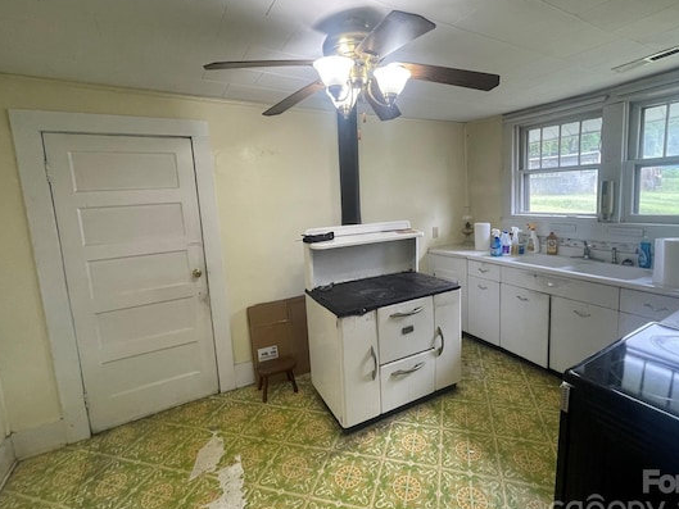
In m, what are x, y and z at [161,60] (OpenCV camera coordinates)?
(-0.94, -1.04, 1.71)

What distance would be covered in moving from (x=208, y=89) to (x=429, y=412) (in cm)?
265

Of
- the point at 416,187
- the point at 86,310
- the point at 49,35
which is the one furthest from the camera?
the point at 416,187

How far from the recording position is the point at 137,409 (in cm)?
241

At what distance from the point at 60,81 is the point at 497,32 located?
2.49m

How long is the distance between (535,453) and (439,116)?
112 inches

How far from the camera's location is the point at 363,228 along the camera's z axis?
2.45 metres

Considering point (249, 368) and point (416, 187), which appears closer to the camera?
point (249, 368)

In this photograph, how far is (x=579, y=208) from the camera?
2.66 m

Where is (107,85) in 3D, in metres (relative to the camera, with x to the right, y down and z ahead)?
(-1.45, -1.08, 2.07)

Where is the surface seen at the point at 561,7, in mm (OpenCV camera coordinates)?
(935, -1041, 1188)

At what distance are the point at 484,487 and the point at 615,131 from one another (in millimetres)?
2651

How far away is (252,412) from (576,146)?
346 cm

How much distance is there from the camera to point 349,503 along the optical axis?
1.61m

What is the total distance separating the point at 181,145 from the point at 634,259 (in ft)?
11.5

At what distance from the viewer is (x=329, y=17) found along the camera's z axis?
127 centimetres

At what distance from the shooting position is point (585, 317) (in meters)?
2.10

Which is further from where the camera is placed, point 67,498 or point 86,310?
point 86,310

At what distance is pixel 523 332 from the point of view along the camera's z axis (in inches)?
100

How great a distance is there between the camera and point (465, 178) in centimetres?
353

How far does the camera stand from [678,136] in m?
2.03

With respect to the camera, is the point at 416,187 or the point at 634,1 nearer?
the point at 634,1

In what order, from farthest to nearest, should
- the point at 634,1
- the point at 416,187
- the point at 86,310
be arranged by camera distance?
the point at 416,187, the point at 86,310, the point at 634,1
